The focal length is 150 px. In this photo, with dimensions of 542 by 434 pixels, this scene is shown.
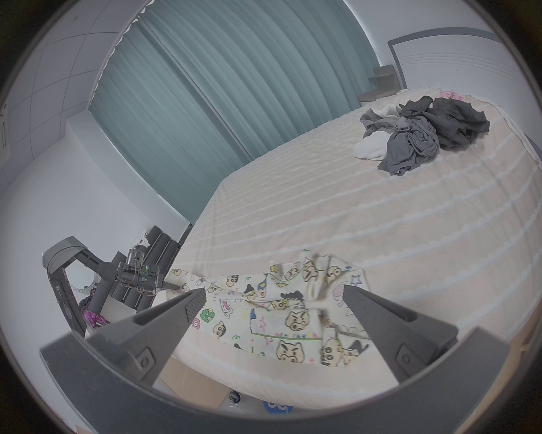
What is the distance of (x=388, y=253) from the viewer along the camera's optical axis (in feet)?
0.77

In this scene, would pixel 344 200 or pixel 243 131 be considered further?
pixel 243 131

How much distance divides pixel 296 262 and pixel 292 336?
0.16 metres

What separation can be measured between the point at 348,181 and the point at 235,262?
46.8cm

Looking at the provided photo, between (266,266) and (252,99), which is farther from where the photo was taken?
(252,99)

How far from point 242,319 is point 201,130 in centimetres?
179.4

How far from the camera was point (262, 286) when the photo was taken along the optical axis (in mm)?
321

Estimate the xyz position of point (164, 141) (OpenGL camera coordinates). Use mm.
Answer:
(-1354, 965, -1479)

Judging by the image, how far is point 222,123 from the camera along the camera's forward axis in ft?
4.41

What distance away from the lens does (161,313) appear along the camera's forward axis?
49mm

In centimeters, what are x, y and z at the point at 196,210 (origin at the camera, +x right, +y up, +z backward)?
(-122.3, 11.8, -226.9)

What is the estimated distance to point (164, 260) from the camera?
1.84 metres

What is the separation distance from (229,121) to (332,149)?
3.945ft

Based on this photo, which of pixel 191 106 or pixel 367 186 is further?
pixel 191 106

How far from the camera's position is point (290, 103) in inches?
46.55

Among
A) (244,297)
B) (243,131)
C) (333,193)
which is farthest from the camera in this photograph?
(243,131)

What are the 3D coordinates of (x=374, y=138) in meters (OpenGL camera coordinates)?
(0.367, 0.279, -0.408)

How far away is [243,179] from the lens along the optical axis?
3.645ft

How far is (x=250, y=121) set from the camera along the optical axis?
1325 millimetres

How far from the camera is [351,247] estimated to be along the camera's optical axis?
11.63 inches

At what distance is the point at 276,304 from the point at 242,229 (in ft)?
1.23

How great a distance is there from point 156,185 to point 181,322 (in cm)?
262.8

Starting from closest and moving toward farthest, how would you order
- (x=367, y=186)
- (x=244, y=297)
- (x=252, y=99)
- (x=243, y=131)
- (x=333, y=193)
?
(x=244, y=297) → (x=367, y=186) → (x=333, y=193) → (x=252, y=99) → (x=243, y=131)
